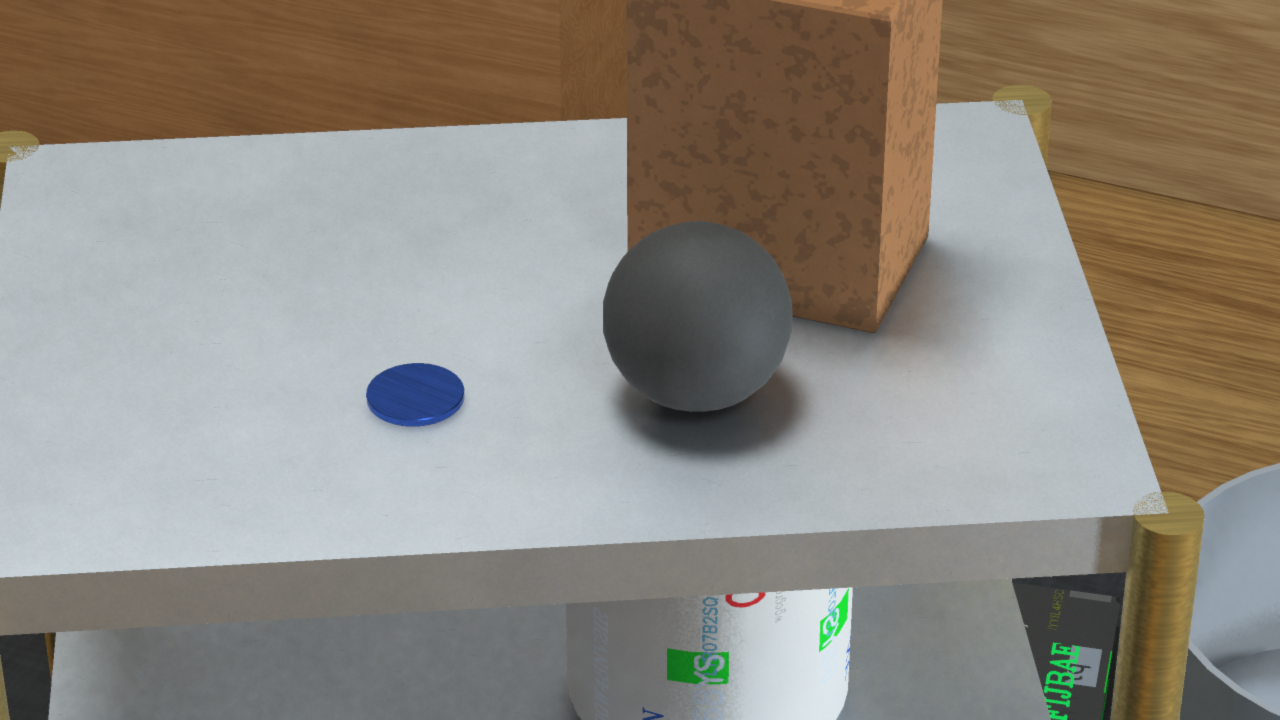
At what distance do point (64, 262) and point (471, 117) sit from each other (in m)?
1.357

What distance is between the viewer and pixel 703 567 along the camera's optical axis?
2.337 feet

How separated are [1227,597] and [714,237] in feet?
2.010

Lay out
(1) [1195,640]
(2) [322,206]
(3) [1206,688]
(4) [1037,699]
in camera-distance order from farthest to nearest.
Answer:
1. (1) [1195,640]
2. (3) [1206,688]
3. (4) [1037,699]
4. (2) [322,206]

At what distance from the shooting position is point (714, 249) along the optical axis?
723 millimetres

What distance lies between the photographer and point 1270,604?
51.30 inches

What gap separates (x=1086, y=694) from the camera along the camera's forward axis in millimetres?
1276

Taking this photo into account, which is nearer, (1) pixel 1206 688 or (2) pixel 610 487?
(2) pixel 610 487

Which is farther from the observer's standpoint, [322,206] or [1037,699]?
[1037,699]

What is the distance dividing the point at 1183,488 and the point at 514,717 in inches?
66.25

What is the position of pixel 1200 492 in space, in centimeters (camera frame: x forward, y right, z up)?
(248.2, 42.3, -10.0)

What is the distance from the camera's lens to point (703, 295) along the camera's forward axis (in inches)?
28.25

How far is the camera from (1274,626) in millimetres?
1310

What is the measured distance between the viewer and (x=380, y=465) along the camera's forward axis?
729 millimetres

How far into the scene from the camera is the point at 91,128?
2.284m

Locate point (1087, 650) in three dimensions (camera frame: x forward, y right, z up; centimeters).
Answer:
(129.7, 17.7, -11.5)

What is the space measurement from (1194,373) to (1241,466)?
0.124 metres
